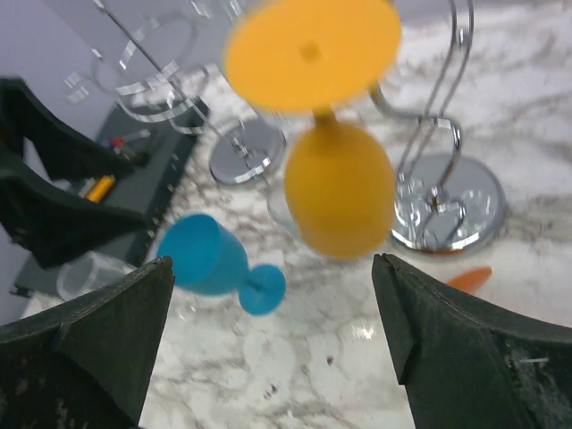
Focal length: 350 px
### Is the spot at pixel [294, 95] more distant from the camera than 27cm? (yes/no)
no

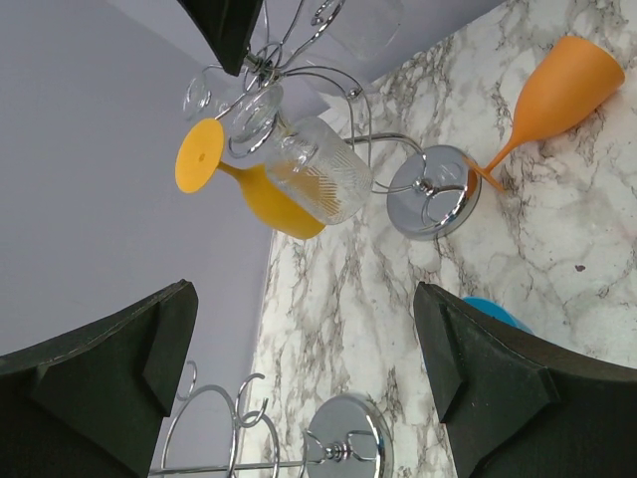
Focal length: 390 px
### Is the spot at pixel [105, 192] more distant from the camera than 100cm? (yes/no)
no

